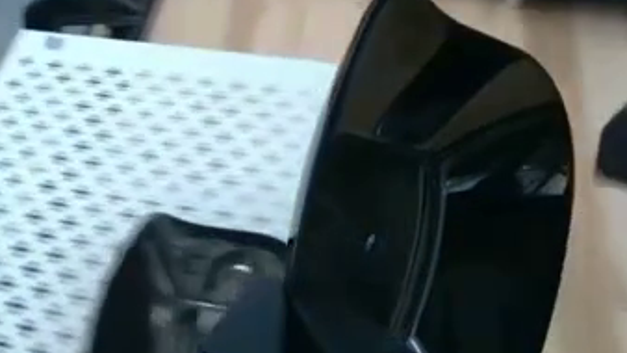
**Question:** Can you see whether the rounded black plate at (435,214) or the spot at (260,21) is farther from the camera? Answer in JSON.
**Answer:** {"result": "spot at (260,21)"}

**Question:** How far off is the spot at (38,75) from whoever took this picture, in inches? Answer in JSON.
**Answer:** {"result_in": 11.4}

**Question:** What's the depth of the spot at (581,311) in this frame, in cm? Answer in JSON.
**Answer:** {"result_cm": 38.8}

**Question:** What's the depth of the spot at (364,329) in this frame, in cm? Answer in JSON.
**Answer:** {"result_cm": 8.3}

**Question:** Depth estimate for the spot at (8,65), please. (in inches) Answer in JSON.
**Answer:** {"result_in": 11.5}

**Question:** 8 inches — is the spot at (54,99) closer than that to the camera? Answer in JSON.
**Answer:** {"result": false}

